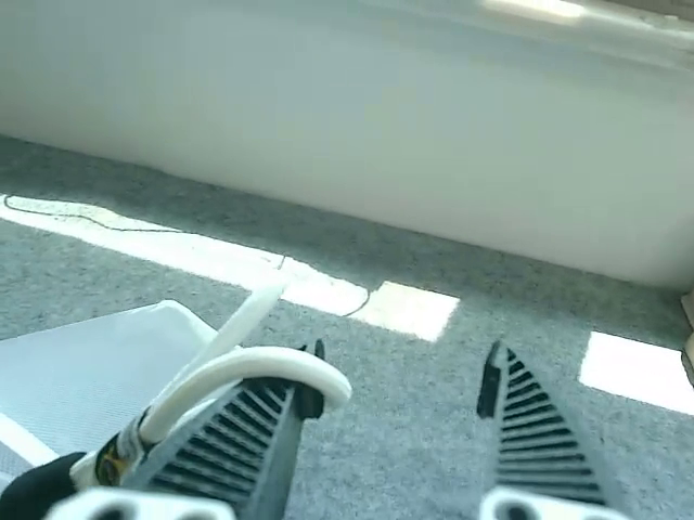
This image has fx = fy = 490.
- more distant of the point at (11, 63) / the point at (518, 426): point at (11, 63)
- depth at the point at (585, 323) (inches): 19.9
- proximity winner the point at (459, 141) vs the point at (414, 350): point at (414, 350)
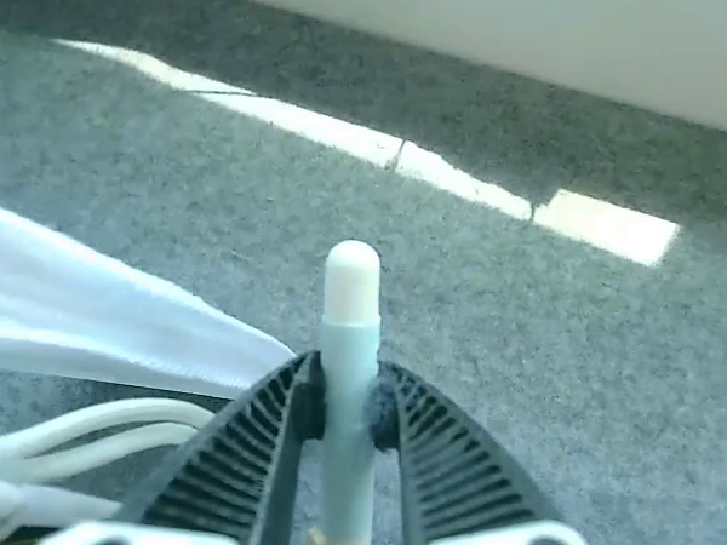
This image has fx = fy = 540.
- more distant of the point at (508, 7) / the point at (577, 390): point at (508, 7)
- depth at the point at (680, 177) (inches): 14.4
- proximity winner the point at (433, 149) vs the point at (162, 265): point at (162, 265)
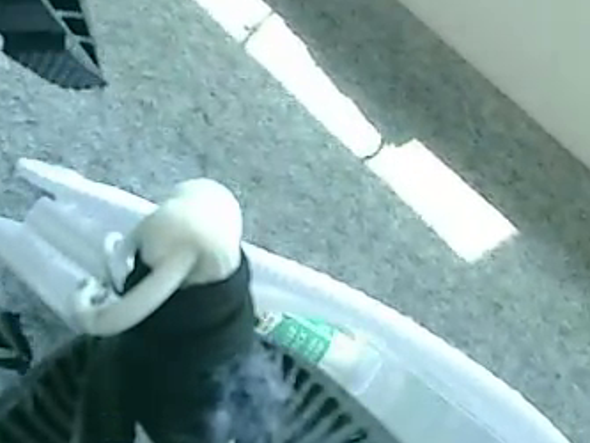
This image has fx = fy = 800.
- more distant of the point at (34, 84) / the point at (532, 153): point at (532, 153)
- depth at the point at (378, 233) (inches): 16.1
- proximity winner the point at (394, 257) vs the point at (119, 385): point at (119, 385)
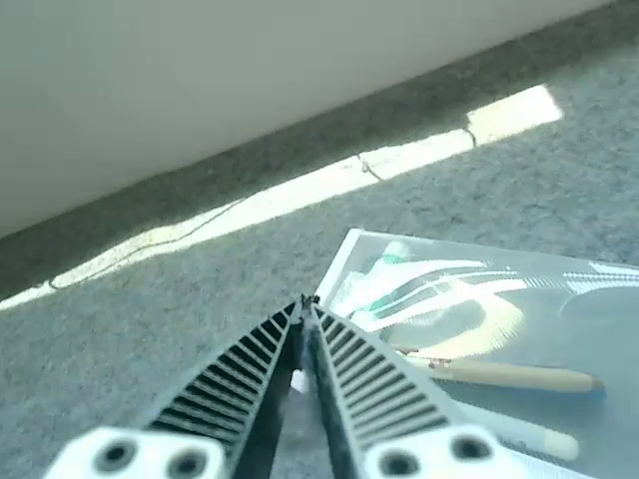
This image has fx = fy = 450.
- more distant of the point at (66, 318) / the point at (392, 344): point at (66, 318)
- depth at the point at (345, 53) (inches): 18.7
- proximity winner the point at (249, 374) vs the point at (556, 277): point at (249, 374)
